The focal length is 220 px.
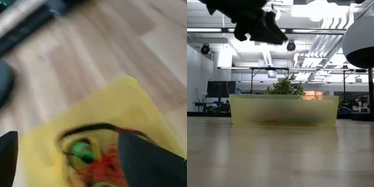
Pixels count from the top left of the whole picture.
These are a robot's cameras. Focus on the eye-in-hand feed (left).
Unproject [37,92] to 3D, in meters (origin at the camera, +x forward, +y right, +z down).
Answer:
(0.423, -0.112, -0.003)

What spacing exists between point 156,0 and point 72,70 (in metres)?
0.193

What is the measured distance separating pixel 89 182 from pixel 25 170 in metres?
0.087

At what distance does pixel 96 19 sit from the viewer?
1.503 feet

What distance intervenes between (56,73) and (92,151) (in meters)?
0.196

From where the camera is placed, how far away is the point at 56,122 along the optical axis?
1.005 ft

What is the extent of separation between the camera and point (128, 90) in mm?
291

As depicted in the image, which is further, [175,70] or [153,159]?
[175,70]

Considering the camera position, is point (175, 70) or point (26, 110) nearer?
point (175, 70)

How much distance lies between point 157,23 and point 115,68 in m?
0.101

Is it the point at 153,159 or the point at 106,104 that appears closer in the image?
the point at 153,159

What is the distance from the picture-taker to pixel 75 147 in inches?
11.93

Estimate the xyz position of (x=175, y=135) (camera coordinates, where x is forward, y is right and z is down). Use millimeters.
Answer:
(292, 100, 54)

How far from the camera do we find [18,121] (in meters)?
0.406

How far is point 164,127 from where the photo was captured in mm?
302

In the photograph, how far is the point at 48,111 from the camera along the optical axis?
389mm

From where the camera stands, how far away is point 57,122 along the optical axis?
30.7 centimetres
